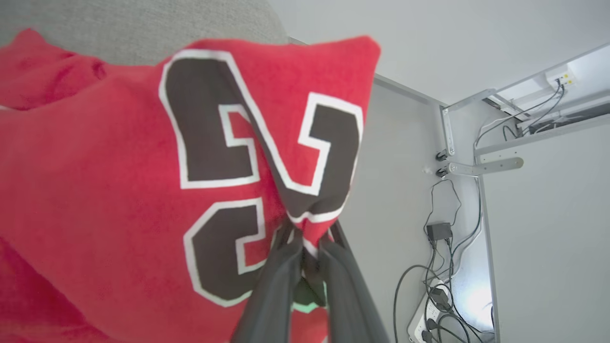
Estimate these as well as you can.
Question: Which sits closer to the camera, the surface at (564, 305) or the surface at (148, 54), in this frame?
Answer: The surface at (148, 54)

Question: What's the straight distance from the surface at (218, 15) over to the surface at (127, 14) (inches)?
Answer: 3.8 inches

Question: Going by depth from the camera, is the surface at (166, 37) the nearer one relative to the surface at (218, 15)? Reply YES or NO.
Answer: YES

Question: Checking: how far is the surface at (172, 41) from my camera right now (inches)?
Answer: 8.5 inches

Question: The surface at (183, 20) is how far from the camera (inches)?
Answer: 9.0 inches

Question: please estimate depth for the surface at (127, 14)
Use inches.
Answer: 7.8 inches

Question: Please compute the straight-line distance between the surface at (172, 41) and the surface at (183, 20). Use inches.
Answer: 1.2 inches

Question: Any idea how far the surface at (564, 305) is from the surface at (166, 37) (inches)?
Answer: 41.1 inches

